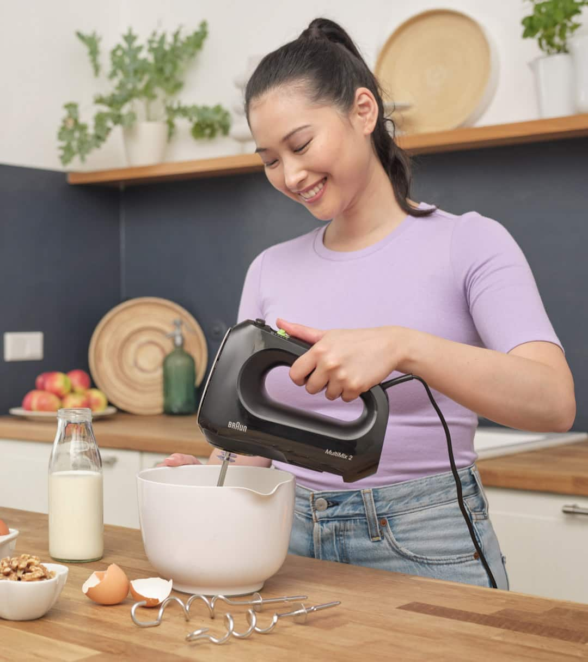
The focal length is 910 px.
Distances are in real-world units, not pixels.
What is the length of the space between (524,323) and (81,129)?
6.75 ft

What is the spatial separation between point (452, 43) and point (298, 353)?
65.8 inches

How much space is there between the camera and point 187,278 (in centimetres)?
304

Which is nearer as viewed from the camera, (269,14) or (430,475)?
(430,475)

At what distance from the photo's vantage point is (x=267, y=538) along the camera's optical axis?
3.23ft

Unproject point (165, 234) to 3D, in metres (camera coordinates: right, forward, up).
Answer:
(-0.44, 3.09, 0.33)

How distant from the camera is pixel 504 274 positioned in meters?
1.19

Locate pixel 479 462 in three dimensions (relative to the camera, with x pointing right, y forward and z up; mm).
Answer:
(375, 1831, -266)

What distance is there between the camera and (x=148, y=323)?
9.68 feet

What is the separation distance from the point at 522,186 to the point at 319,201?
1.22m

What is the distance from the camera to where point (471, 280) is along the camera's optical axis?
125 cm

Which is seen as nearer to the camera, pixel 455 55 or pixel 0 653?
pixel 0 653

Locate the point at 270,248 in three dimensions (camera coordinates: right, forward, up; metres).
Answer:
(-0.04, 1.54, 0.14)

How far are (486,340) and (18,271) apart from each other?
6.54ft

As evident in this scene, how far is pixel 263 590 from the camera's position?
1012 mm

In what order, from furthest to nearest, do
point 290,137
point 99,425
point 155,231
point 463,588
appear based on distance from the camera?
point 155,231 → point 99,425 → point 290,137 → point 463,588

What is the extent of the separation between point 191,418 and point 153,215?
78 centimetres

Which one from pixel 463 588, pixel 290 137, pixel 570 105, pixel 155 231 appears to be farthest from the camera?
pixel 155 231

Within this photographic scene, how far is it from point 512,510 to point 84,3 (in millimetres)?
2213

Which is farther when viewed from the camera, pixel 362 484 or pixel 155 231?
pixel 155 231

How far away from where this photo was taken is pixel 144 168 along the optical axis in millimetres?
2836

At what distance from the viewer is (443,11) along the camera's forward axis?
2416 mm

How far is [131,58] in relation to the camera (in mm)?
2869
